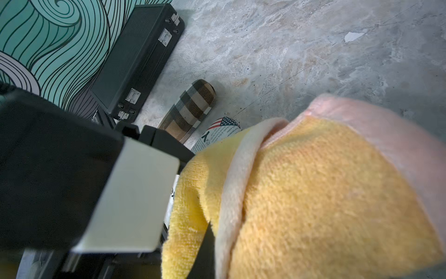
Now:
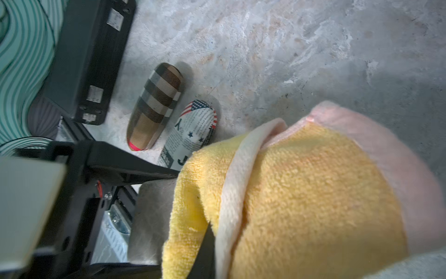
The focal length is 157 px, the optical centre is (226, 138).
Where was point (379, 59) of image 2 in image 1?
[415, 109]
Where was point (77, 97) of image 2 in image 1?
[117, 96]
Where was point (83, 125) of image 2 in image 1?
[115, 121]
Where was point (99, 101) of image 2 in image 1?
[134, 102]
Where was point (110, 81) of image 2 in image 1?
[148, 87]
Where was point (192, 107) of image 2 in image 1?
[221, 122]
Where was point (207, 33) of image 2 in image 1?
[244, 60]
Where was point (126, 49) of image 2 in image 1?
[167, 63]
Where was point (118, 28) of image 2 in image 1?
[165, 45]
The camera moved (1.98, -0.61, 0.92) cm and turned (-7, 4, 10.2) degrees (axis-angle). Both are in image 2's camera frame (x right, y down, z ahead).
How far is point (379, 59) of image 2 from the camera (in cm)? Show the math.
Match in image 1: (415, 109)
Lens distortion: small, but non-square pixels can throw off triangulation
Depth by eye ≈ 16.4 cm
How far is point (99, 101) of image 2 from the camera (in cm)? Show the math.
Match in image 1: (134, 102)
Lens distortion: small
Without the rotation = (134, 102) rotated by (7, -4, -10.2) degrees = (108, 99)
Disparity in x = 108 − 99 = 9 px, too small to triangulate
Depth by eye ≈ 37.4 cm
